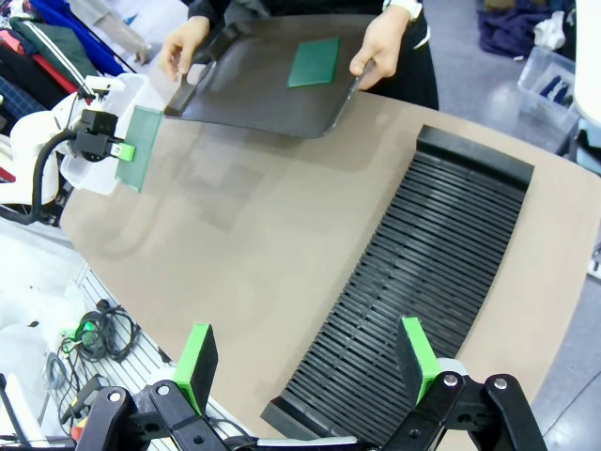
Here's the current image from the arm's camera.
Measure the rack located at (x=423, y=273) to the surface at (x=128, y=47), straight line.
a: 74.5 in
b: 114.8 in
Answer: b
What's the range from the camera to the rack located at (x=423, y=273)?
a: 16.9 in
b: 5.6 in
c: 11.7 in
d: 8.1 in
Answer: a
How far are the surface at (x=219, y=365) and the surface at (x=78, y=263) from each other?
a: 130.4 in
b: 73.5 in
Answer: b
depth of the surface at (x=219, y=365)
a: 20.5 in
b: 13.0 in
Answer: a
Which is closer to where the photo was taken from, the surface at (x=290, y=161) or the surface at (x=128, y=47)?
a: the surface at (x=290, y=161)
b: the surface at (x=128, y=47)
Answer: a
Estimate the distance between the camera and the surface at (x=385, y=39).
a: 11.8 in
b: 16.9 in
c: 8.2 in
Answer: b
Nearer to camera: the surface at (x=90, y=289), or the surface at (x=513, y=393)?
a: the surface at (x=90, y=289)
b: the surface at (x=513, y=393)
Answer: b
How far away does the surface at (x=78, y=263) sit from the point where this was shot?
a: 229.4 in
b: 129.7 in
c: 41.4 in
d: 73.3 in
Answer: d
